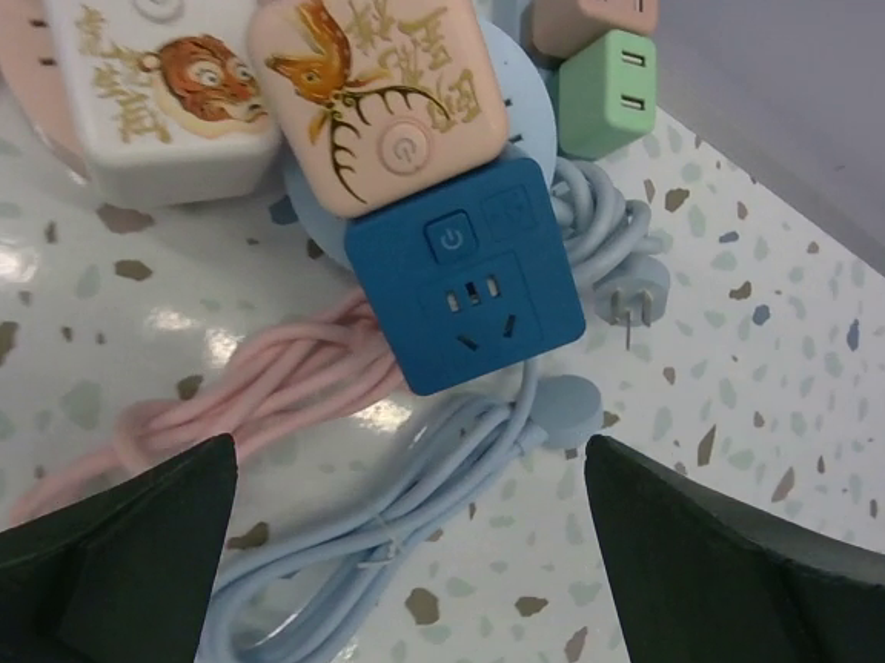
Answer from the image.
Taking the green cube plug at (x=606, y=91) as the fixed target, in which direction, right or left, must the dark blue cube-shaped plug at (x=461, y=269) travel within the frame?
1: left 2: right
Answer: 2: right
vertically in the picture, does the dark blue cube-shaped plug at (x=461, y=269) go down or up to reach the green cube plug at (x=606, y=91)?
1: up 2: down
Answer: 1: up
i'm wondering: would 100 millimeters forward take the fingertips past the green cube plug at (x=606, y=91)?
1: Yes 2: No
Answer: 2: No
